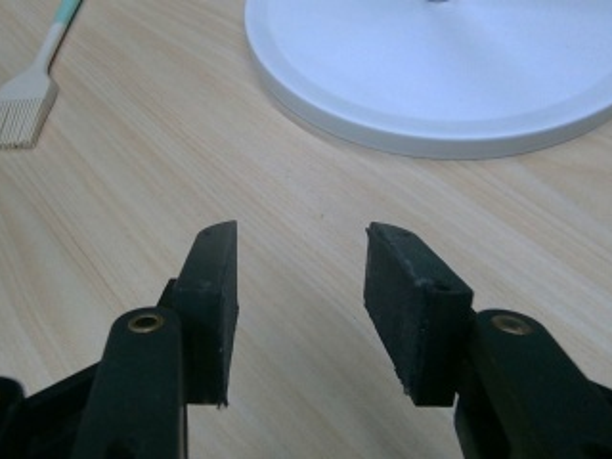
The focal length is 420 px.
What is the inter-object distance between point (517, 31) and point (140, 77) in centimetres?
19.6

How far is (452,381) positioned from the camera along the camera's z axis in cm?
7.7

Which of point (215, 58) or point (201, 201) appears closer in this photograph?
point (201, 201)

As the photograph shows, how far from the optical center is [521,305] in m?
0.16

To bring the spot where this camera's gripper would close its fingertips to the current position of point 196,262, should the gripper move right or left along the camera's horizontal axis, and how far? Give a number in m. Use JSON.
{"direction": "left", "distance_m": 0.020}

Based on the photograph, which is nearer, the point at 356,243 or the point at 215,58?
the point at 356,243

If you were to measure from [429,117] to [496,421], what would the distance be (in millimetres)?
147

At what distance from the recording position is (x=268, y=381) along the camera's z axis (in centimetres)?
14.6

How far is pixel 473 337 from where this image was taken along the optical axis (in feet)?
0.24

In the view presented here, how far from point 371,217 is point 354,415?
3.04 inches

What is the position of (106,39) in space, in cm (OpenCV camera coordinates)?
(-12.4, -11.8, 24.5)

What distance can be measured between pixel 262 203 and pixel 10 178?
5.16 inches

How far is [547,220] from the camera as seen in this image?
172 mm

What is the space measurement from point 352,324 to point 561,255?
8.3 cm

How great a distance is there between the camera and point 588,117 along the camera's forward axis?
0.596ft

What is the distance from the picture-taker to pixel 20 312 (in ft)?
0.53

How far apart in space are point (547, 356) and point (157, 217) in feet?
0.51

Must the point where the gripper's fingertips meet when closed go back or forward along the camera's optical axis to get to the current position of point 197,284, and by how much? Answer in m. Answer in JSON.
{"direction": "back", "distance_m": 0.040}

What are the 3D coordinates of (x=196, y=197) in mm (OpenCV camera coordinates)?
(-50, -14, 185)

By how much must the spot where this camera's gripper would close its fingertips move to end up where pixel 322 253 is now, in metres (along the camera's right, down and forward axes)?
(0.008, 0.003, 0.056)

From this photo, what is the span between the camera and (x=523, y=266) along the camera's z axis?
163 millimetres

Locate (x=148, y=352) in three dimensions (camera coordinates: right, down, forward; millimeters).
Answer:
(-24, 19, 60)

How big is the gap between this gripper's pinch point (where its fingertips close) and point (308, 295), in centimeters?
5.2

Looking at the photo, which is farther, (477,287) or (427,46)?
(427,46)

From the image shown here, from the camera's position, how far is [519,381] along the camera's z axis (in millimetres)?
60

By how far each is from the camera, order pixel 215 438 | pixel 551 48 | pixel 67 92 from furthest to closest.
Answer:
pixel 67 92
pixel 551 48
pixel 215 438

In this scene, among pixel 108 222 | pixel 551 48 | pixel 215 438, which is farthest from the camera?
pixel 551 48
